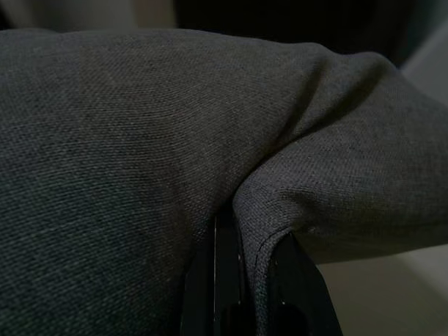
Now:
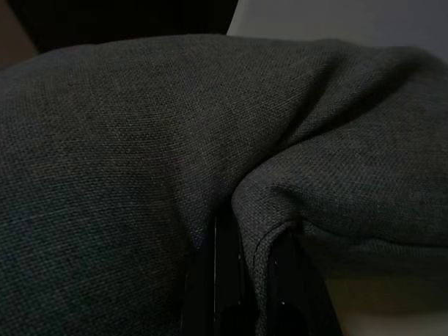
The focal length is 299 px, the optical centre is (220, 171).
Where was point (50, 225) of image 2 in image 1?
on the gripper
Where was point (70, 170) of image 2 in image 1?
moved
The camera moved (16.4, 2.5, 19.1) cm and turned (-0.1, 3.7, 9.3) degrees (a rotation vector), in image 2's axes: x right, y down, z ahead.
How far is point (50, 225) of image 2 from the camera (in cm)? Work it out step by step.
Match in image 1: it moves with the camera, so can't triangulate
Depth ≈ 6.7 cm
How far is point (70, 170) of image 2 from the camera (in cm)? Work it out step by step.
Match in image 1: it moved, so can't triangulate
Depth ≈ 7.2 cm
